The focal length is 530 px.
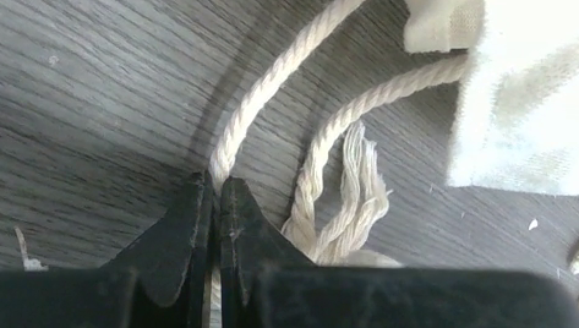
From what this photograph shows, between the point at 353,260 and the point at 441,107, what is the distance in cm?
7.5

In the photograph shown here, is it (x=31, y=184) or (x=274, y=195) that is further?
(x=274, y=195)

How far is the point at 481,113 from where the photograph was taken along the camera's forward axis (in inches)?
3.77

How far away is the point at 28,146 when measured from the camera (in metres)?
0.12

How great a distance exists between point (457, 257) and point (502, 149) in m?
0.17

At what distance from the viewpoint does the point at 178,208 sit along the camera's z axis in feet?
0.37

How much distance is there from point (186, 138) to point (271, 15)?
4.5 centimetres

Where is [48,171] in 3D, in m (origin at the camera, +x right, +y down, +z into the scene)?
(-0.057, 0.002, 0.119)

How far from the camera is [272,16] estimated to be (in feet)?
0.51

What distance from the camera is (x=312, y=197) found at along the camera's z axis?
0.595 feet

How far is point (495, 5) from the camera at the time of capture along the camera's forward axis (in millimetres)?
65

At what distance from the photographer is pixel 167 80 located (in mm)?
135

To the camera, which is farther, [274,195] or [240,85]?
[274,195]

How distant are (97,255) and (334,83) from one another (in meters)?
0.09

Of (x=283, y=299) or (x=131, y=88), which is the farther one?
(x=131, y=88)

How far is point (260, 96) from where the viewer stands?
0.15 m

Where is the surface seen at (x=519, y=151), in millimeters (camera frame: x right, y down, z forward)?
(44, -3, 108)

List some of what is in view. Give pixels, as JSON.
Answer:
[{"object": "cord", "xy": [280, 80]}]
